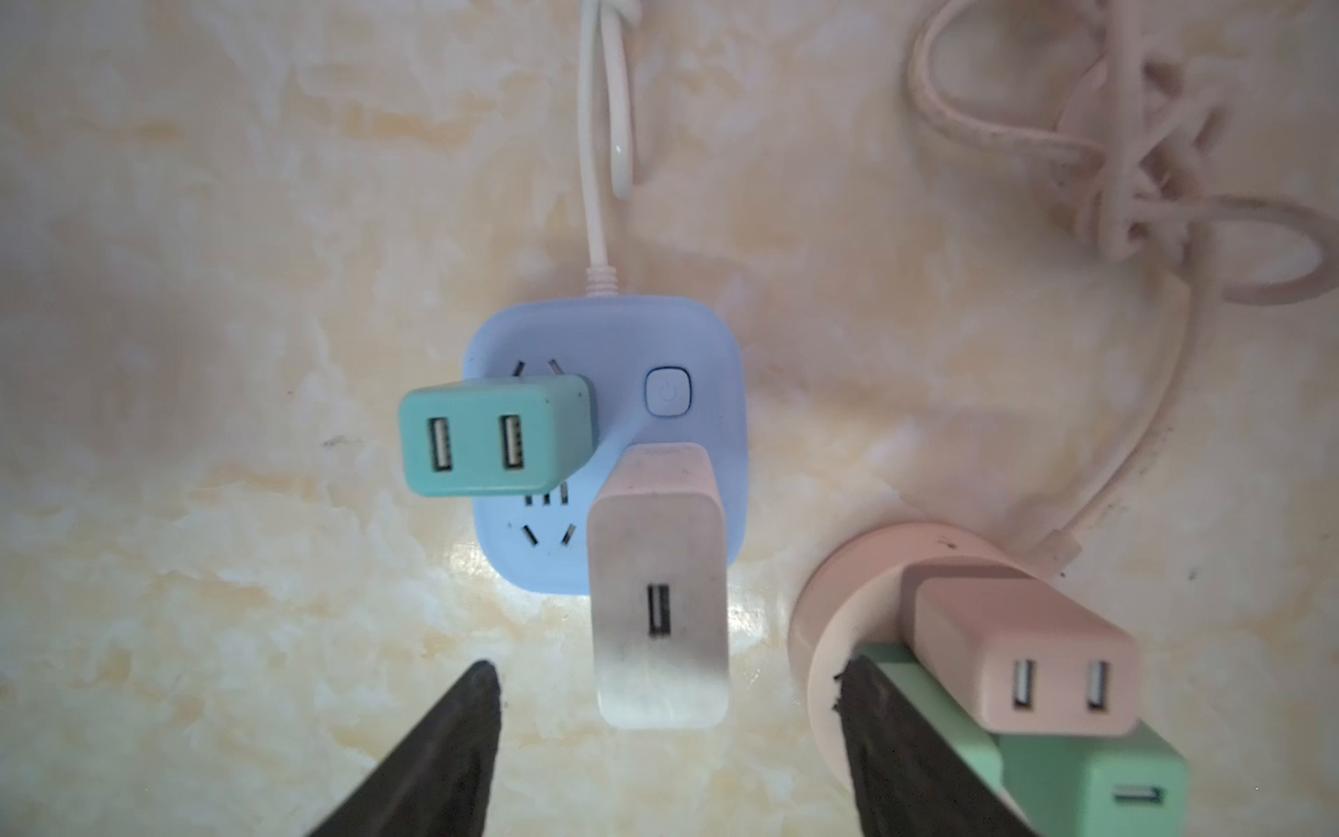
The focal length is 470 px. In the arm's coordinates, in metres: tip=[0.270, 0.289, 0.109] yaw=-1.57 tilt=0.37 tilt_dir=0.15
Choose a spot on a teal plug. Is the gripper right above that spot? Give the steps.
Teal plug: at (495, 437)
Spot straight below the gripper: (670, 652)
Gap right in the image ≈ -0.043 m
Gap up in the image ≈ 0.045 m
Image right, in the arm's axes = (cos(yaw), sin(yaw)) = (cos(-1.57), sin(-1.57)) = (0.001, -1.000)
Image up, in the arm's axes = (-sin(yaw), cos(yaw)) = (1.000, 0.001)
Move = gap right × image right + gap up × image up = -0.043 × (0.001, -1.000) + 0.045 × (1.000, 0.001) = (0.045, 0.043) m
New position = tip + move = (0.270, 0.289) + (0.045, 0.043) = (0.315, 0.332) m
Length of the move = √(0.045² + 0.043²) = 0.062 m
Lined up (within 0.02 m)? 0.062 ≥ 0.02, so no
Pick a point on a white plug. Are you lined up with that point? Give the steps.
White plug: at (657, 515)
Spot straight below the gripper: (670, 652)
Gap right in the image ≈ -0.003 m
Gap up in the image ≈ 0.031 m
Image right, in the arm's axes = (cos(yaw), sin(yaw)) = (cos(-1.57), sin(-1.57)) = (0.001, -1.000)
Image up, in the arm's axes = (-sin(yaw), cos(yaw)) = (1.000, 0.001)
Move = gap right × image right + gap up × image up = -0.003 × (0.001, -1.000) + 0.031 × (1.000, 0.001) = (0.031, 0.003) m
New position = tip + move = (0.270, 0.289) + (0.031, 0.003) = (0.301, 0.292) m
Length of the move = √(0.031² + 0.003²) = 0.031 m
Lined up (within 0.02 m)? 0.031 ≥ 0.02, so no
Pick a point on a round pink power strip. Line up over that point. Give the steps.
Round pink power strip: at (848, 605)
Spot straight below the gripper: (670, 652)
Gap right in the image ≈ 0.060 m
Gap up in the image ≈ -0.017 m (measured in the arm's xy plane; from this camera angle, the point appears above the landing spot)
Image right, in the arm's axes = (cos(yaw), sin(yaw)) = (cos(-1.57), sin(-1.57)) = (0.001, -1.000)
Image up, in the arm's axes = (-sin(yaw), cos(yaw)) = (1.000, 0.001)
Move = gap right × image right + gap up × image up = 0.060 × (0.001, -1.000) + (-0.017) × (1.000, 0.001) = (-0.017, -0.060) m
New position = tip + move = (0.270, 0.289) + (-0.017, -0.060) = (0.253, 0.229) m
Length of the move = √((-0.017)² + (-0.060)²) = 0.062 m
Lined up already (within 0.02 m)? 0.062 ≥ 0.02, so no
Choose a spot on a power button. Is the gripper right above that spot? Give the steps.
Power button: at (667, 381)
Spot straight below the gripper: (670, 652)
Gap right in the image ≈ -0.005 m
Gap up in the image ≈ 0.057 m
Image right, in the arm's axes = (cos(yaw), sin(yaw)) = (cos(-1.57), sin(-1.57)) = (0.001, -1.000)
Image up, in the arm's axes = (-sin(yaw), cos(yaw)) = (1.000, 0.001)
Move = gap right × image right + gap up × image up = -0.005 × (0.001, -1.000) + 0.057 × (1.000, 0.001) = (0.057, 0.005) m
New position = tip + move = (0.270, 0.289) + (0.057, 0.005) = (0.327, 0.294) m
Length of the move = √(0.057² + 0.005²) = 0.057 m
Lined up (within 0.02 m)? 0.057 ≥ 0.02, so no
